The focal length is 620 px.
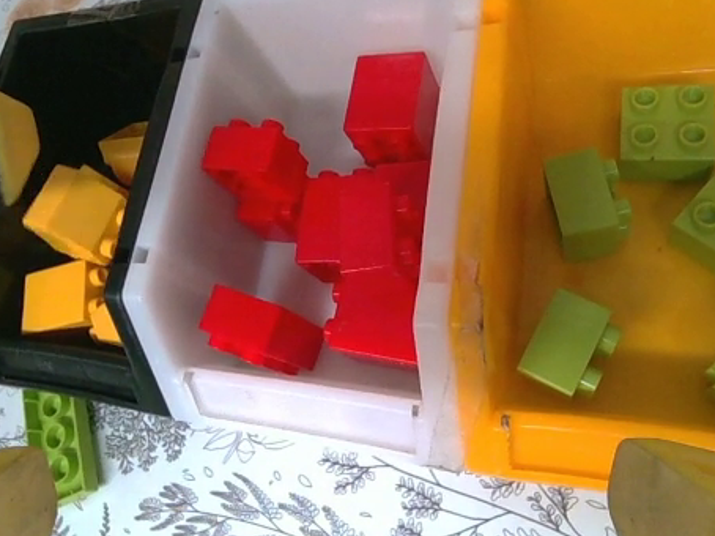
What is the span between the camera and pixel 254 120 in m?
0.281

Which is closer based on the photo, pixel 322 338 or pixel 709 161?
pixel 709 161

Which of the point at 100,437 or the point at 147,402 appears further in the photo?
the point at 100,437

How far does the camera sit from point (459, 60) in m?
0.205

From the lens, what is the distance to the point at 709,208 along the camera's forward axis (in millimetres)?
217

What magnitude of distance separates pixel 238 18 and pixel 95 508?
0.237 meters

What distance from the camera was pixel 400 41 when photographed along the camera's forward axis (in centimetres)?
26.0

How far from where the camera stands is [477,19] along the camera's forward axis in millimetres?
206

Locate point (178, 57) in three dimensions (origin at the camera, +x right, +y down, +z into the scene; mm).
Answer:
(-75, -89, 251)

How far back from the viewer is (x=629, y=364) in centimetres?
22.9

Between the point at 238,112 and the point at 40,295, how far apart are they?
0.136m

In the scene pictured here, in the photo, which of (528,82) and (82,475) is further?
(82,475)

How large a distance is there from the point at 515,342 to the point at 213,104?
154 millimetres

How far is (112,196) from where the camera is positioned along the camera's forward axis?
28.9 cm

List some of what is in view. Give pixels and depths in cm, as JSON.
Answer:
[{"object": "white bin", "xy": [273, 49], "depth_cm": 27.7}]

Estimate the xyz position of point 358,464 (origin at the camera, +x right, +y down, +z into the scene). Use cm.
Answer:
(0.0, 8.0, 25.6)

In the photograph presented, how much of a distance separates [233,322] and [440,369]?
88 mm

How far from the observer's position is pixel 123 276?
0.225 m
